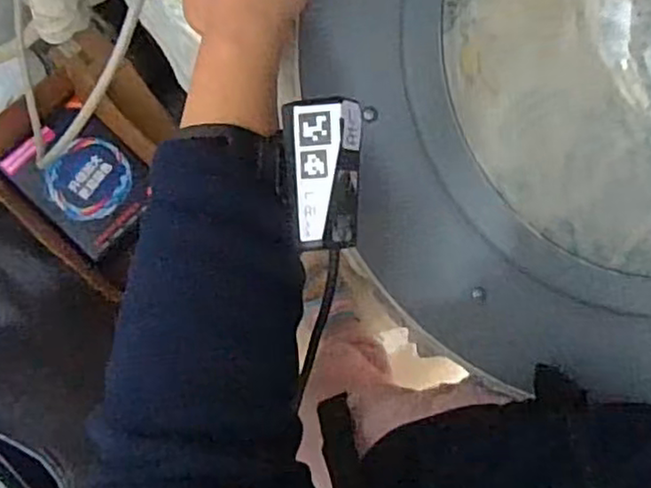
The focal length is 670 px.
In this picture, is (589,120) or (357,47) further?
(589,120)

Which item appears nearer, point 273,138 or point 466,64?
point 273,138

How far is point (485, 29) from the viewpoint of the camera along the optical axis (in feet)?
1.451

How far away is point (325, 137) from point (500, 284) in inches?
7.25

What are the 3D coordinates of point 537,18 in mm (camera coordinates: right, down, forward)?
(140, -149, 443)

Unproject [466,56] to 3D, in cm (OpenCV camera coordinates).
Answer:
(9.4, -12.5, 44.5)

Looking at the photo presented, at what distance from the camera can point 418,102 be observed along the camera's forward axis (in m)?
0.417

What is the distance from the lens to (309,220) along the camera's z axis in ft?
1.002

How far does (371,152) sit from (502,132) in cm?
10.1

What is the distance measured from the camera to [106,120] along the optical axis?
2.519 ft

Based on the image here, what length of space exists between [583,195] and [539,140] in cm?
4.9

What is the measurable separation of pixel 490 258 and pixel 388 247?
6.6 centimetres

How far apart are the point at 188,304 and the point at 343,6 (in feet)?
0.710

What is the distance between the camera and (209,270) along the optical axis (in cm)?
31.5

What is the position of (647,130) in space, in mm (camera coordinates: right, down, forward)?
(221, -77, 458)

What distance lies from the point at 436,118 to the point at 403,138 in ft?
0.079

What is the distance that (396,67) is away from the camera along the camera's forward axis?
1.365ft

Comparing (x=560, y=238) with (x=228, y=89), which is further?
(x=560, y=238)

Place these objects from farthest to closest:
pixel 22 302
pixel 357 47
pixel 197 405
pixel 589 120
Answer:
pixel 22 302
pixel 589 120
pixel 357 47
pixel 197 405

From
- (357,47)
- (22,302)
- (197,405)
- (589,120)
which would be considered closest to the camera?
(197,405)

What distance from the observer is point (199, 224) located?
0.315m

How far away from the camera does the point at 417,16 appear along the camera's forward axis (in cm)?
41.4

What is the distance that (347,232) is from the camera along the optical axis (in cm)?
31.6
